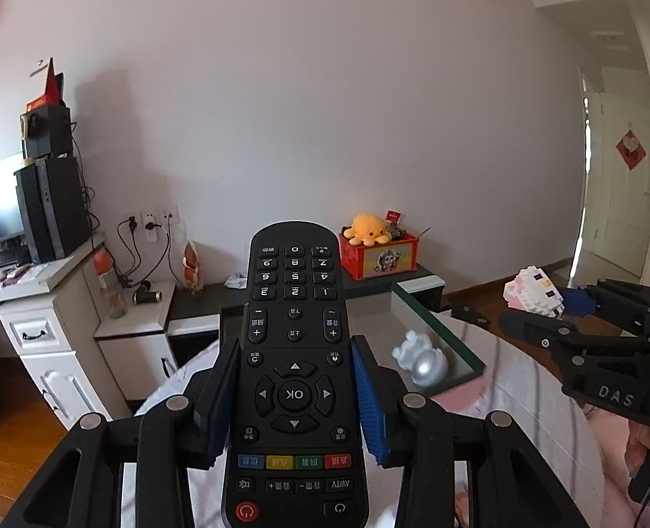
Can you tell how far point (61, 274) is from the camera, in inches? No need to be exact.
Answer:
about 27 inches
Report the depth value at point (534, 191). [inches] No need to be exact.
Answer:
about 74 inches
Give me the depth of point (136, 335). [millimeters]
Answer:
about 895 millimeters
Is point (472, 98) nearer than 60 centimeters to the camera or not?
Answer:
no
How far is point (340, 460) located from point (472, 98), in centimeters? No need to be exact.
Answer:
about 194 centimeters
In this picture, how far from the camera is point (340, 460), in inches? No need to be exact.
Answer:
about 3 inches
